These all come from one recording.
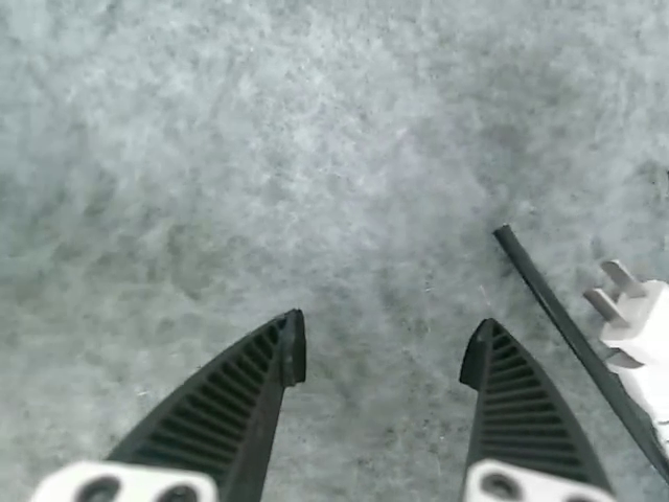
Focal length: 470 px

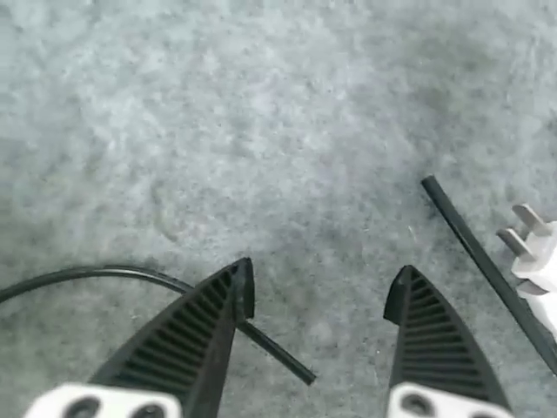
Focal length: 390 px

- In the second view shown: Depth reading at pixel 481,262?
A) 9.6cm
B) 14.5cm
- B
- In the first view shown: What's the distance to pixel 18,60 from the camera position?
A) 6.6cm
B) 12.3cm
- B
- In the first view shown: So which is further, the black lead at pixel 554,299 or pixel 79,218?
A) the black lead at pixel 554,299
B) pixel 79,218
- A
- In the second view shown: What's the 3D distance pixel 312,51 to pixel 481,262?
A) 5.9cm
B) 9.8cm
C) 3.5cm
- B
